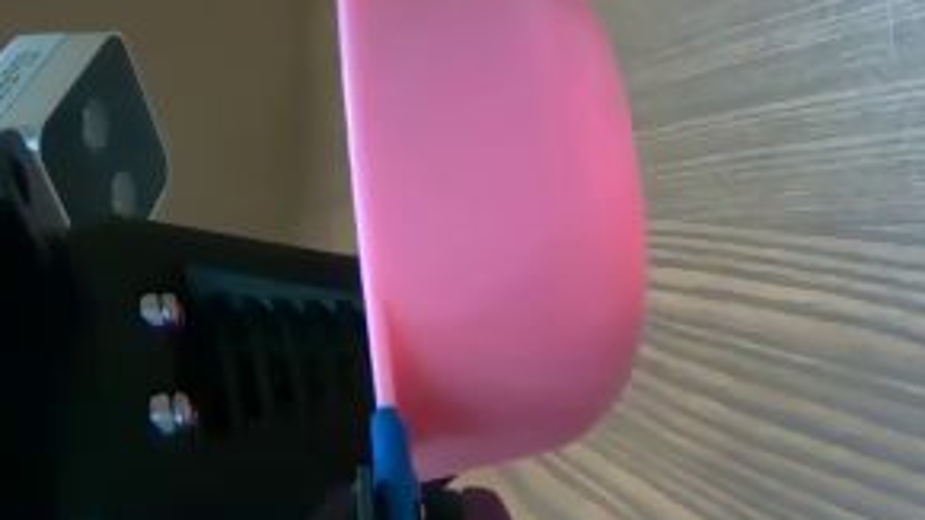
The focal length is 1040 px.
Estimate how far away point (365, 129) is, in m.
0.113
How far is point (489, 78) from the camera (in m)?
0.115
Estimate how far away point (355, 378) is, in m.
0.154
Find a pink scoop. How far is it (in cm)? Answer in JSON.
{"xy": [495, 170], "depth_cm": 11.2}
